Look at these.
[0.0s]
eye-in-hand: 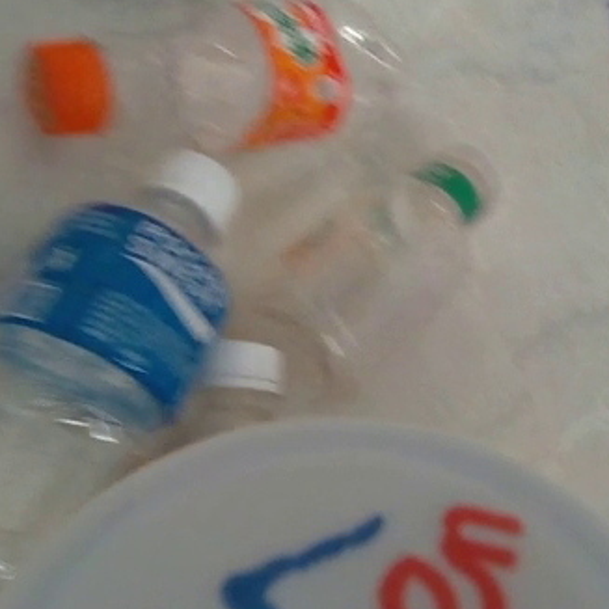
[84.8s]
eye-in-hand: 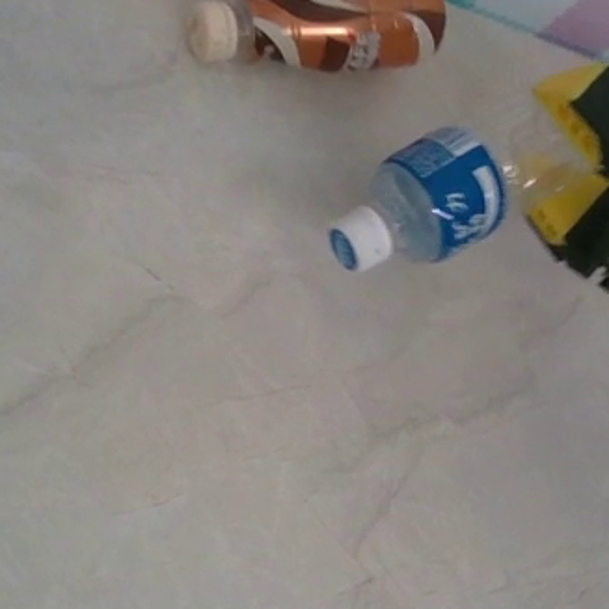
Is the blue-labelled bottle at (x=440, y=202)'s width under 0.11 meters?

yep

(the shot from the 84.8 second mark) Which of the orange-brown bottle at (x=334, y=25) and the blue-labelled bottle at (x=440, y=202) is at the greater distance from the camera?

the orange-brown bottle

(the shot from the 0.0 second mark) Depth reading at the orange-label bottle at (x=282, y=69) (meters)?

about 0.263 meters

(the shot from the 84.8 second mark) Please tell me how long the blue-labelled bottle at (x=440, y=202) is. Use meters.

about 0.096 meters

